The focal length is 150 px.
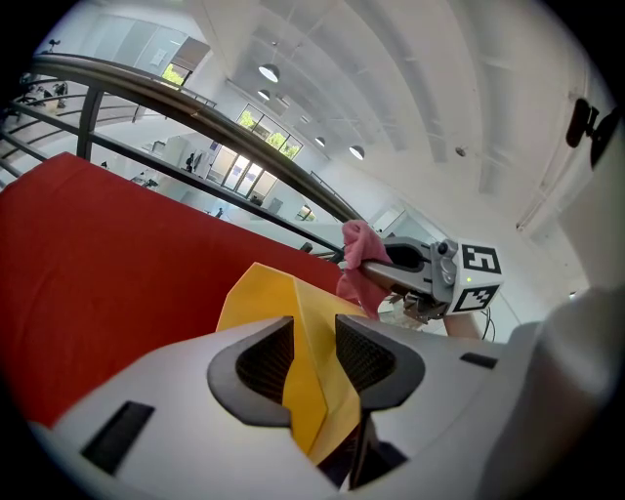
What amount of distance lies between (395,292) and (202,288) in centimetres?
34.5

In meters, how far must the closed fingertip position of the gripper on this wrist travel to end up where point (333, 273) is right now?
0.593

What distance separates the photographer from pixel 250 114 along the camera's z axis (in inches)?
175.20

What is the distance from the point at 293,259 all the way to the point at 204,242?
0.307 metres

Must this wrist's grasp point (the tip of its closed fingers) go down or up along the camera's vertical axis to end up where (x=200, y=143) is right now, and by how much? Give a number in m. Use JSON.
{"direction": "up", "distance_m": 3.942}

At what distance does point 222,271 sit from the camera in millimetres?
308

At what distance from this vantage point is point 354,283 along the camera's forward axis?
0.208m

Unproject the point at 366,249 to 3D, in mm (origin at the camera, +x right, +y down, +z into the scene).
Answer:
(71, 5, 187)

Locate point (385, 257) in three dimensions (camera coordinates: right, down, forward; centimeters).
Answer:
(10.4, 1.7, 20.0)

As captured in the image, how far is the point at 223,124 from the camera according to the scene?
31.8 cm

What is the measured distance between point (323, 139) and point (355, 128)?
6.354ft

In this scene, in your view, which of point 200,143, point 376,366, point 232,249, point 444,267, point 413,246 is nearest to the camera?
point 376,366

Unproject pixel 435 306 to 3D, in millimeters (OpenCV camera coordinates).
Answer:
(167, 83, 160)

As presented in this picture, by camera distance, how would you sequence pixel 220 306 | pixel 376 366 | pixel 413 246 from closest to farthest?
pixel 376 366 < pixel 413 246 < pixel 220 306

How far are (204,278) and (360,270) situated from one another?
1.001 feet

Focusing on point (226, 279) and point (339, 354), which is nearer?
point (339, 354)

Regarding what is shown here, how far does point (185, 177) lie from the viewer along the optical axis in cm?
38.1

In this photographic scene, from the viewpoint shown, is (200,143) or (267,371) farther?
(200,143)

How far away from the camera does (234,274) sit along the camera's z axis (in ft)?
1.082

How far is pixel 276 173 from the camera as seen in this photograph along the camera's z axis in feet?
1.572

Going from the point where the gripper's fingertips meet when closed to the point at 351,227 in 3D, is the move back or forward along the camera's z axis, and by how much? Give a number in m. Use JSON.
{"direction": "forward", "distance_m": 0.095}

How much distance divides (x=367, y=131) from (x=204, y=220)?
16.766 feet

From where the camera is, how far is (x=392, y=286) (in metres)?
0.183

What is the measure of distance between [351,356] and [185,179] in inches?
24.79

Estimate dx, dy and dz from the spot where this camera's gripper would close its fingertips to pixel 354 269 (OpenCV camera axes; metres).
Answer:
(0.051, -0.020, 0.092)

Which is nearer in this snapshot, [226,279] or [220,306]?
[220,306]

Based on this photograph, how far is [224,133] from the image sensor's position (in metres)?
0.333
